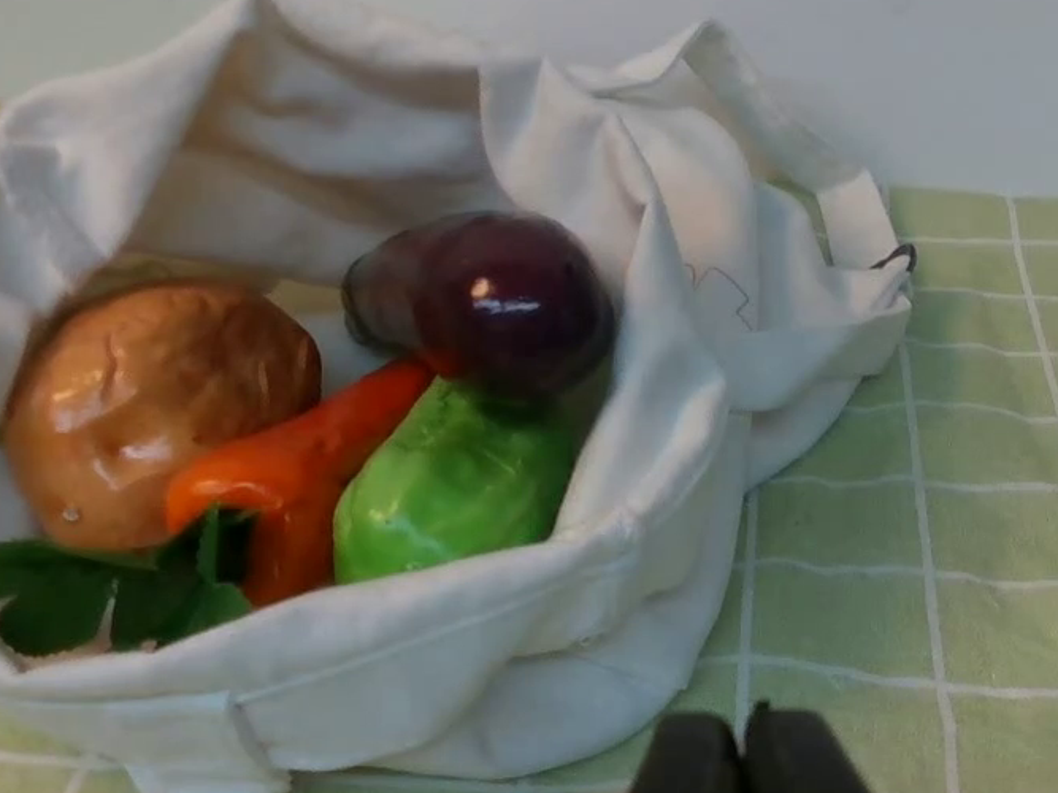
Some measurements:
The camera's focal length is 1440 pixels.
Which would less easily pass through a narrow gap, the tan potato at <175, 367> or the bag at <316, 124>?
The bag
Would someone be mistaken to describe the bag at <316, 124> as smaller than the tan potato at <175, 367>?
Yes
